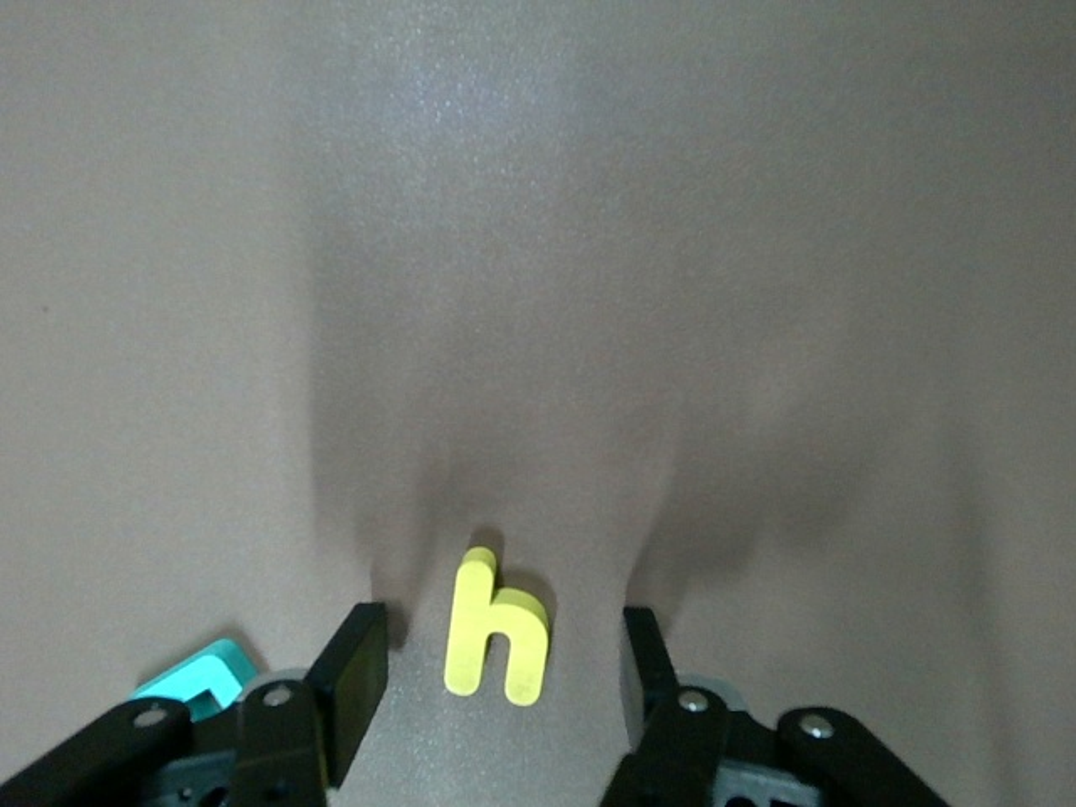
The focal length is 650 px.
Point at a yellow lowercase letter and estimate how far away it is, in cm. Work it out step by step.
Position in the image: (464, 636)
Edges: (449, 619), (549, 632)
Size in the image = √((549 − 449)² + (632 − 619)²) = 101 px
Actual size ≈ 2.3 cm
Depth = focal length × actual size ÷ size in the image = 650 × 2.3 ÷ 101 = 14.8 cm
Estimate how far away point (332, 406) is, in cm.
15.1
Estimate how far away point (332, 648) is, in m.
0.138
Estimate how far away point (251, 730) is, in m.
0.108
